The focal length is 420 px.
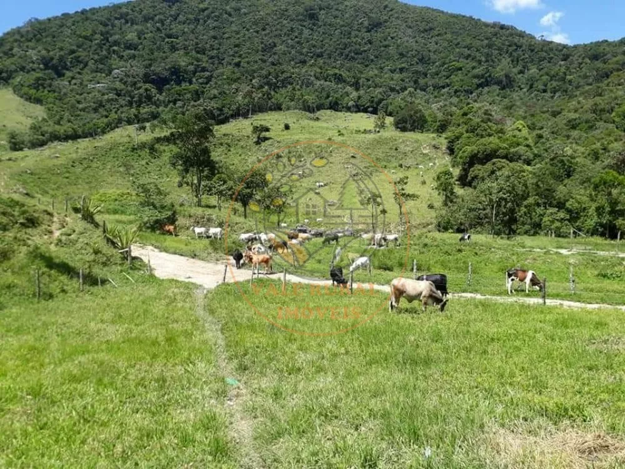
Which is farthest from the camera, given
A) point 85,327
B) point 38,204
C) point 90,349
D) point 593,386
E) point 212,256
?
point 212,256

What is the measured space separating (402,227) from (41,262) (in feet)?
119

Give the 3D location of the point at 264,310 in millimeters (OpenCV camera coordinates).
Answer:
(-1707, 2710, 15117)

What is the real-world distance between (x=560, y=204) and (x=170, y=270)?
170 feet

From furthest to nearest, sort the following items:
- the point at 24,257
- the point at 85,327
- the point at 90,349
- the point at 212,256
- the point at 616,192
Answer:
the point at 616,192, the point at 212,256, the point at 24,257, the point at 85,327, the point at 90,349

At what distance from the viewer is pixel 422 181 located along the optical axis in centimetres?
7581

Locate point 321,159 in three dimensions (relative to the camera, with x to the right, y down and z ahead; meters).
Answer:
(0.20, -1.63, 9.15)

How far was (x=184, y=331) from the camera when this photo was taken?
1223cm

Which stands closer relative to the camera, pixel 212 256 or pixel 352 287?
pixel 352 287

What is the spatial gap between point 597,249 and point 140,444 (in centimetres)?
4320

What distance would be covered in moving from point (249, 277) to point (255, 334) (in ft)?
42.7

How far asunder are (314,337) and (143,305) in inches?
307

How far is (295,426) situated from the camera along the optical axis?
20.9 ft

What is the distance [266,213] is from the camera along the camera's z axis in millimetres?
13562

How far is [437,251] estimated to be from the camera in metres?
33.8

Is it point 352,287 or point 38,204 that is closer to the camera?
point 352,287

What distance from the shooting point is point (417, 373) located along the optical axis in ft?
27.5

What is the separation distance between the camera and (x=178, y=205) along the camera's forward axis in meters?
50.5

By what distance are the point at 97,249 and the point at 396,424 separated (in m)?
21.2

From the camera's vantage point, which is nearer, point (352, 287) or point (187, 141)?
point (352, 287)

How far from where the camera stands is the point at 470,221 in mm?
54000

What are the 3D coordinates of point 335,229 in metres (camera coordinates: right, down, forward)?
(0.59, -0.12, 10.95)

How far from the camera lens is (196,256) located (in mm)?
30438
